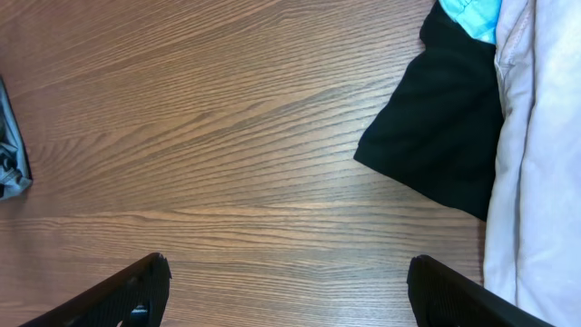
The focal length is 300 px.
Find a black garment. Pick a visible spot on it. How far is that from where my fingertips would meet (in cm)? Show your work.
Where the fingertips would meet: pixel (287, 270), depth ≈ 9.5 cm
Black garment: pixel (428, 142), depth ≈ 26.7 cm
Forward = object depth - fingertip depth = 26.7 - 9.5 = 17.2 cm
Right of the fingertips ≈ 12.9 cm
Down from the fingertips ≈ -5.3 cm
Distance = √(forward² + right² + down²) = √(17.2² + 12.9² + (-5.3)²) = 22.1 cm
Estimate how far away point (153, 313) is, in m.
0.085
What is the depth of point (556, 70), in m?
0.197
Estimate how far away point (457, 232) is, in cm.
27.9
